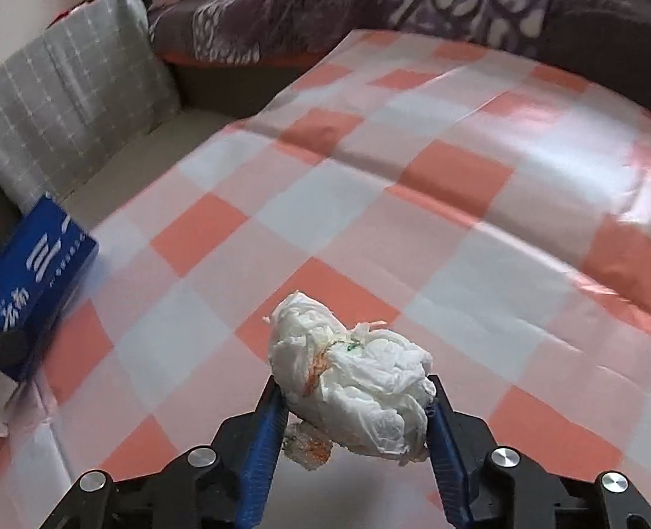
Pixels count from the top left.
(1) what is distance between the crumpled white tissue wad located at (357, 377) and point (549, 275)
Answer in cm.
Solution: Somewhere around 12cm.
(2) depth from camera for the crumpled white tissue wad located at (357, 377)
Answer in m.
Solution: About 0.10m.
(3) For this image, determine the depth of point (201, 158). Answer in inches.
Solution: Close to 12in.
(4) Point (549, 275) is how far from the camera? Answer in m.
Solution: About 0.16m from the camera.
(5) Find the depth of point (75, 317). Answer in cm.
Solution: Estimated at 22cm.
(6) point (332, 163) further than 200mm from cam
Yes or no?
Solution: yes
